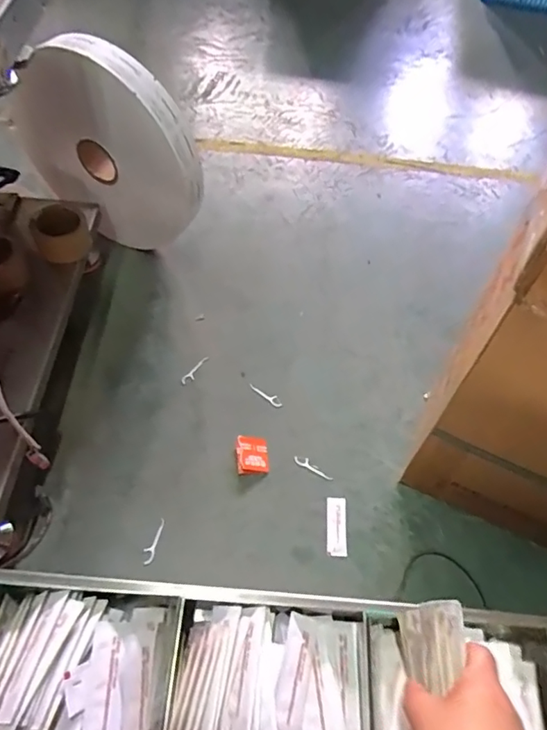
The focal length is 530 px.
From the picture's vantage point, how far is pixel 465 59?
2.189 m

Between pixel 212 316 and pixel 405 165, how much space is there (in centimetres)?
82.6

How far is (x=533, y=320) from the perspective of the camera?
56.8 cm

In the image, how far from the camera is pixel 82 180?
1.159 meters

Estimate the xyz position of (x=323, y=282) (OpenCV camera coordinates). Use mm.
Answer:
(114, -188, 1206)

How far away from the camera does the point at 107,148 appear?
1.068 meters

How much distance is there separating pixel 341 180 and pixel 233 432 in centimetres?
86.0

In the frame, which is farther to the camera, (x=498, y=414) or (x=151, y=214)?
(x=151, y=214)

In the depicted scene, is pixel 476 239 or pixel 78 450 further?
pixel 476 239

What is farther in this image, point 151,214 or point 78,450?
point 151,214

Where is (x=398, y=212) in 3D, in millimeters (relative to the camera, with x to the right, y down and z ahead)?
(336, -410, 1428)

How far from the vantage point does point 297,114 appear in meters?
1.662

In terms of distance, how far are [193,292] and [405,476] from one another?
1.926ft

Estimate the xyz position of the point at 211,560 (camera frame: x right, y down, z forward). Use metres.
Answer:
(-0.099, 0.311, 0.843)

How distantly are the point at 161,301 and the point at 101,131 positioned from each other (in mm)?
353

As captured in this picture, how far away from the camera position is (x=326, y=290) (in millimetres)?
1193

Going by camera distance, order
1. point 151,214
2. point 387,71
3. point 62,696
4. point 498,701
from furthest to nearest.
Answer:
point 387,71
point 151,214
point 62,696
point 498,701

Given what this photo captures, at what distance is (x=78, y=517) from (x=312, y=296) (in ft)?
2.126

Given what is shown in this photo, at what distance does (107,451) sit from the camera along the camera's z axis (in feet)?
3.016

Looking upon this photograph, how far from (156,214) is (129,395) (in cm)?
40.6

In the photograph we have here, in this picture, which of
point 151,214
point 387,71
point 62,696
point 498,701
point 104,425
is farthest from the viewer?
point 387,71

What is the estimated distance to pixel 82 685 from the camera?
398mm

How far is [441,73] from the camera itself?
212.7 centimetres
